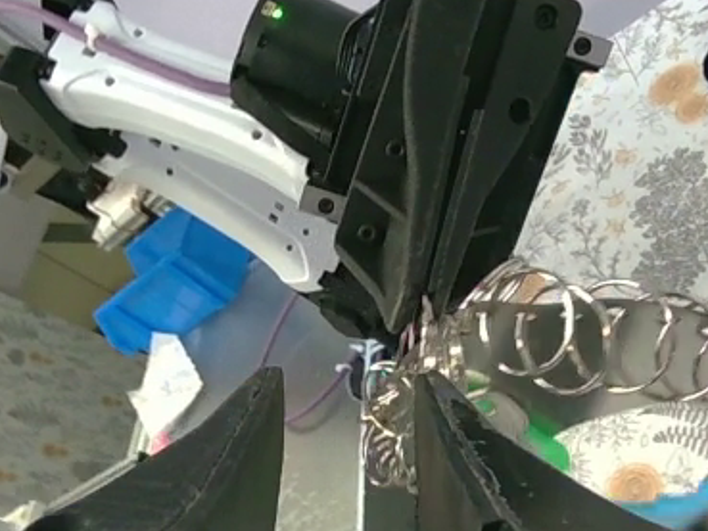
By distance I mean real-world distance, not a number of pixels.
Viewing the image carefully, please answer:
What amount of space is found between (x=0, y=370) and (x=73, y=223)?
2.532ft

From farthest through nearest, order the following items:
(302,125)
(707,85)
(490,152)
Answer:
(707,85), (302,125), (490,152)

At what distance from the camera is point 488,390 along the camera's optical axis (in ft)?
0.54

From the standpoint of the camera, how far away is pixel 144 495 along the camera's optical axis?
0.08m

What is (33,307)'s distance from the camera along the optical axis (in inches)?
98.95

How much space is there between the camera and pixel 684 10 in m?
0.70

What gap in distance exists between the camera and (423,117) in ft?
0.73

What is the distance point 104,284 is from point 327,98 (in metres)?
2.93

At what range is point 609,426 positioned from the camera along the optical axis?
525 millimetres

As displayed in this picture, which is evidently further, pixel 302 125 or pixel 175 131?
pixel 175 131

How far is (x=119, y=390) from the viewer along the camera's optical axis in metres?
2.53

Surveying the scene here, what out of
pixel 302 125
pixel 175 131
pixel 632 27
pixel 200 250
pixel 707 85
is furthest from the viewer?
pixel 200 250

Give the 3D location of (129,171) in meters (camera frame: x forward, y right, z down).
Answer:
(0.534, -0.159, -0.067)

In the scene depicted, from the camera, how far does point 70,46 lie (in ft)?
1.42

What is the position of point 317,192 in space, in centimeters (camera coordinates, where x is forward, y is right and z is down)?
(27.2, -1.3, -2.6)

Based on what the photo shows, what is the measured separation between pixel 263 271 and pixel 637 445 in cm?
63.3

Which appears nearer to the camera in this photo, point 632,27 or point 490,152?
point 490,152

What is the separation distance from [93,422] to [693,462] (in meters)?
2.24

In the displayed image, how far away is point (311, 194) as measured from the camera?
0.27 m

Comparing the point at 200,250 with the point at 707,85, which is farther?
the point at 200,250

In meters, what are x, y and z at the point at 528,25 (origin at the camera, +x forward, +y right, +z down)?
(0.234, 0.054, -0.074)

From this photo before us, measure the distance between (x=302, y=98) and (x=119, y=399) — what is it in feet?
7.75

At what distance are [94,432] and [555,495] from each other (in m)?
2.50
